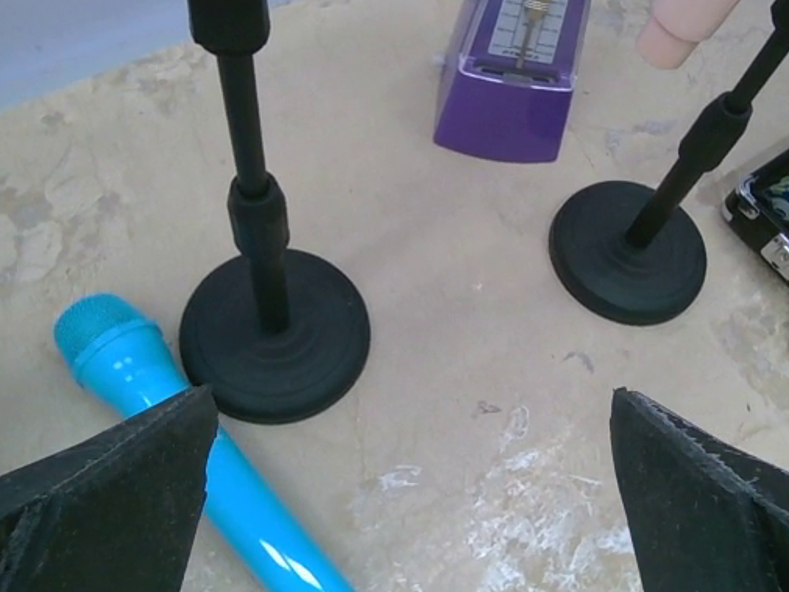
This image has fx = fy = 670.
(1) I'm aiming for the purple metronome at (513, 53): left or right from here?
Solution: From the hand's current position, the purple metronome at (513, 53) is to the right.
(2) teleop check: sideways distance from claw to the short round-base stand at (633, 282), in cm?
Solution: The off-center distance of the short round-base stand at (633, 282) from the gripper centerline is 13.0 cm right.
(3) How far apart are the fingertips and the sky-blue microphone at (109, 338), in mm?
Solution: The separation between the fingertips and the sky-blue microphone at (109, 338) measures 249 mm.
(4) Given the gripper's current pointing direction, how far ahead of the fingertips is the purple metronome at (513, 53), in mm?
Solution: The forward offset of the purple metronome at (513, 53) from the gripper's fingertips along the gripper's pointing direction is 325 mm.
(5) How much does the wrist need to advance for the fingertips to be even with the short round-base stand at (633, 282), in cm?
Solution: Depth-wise, along the approach, the short round-base stand at (633, 282) lies in front of the fingers by 21.9 cm.
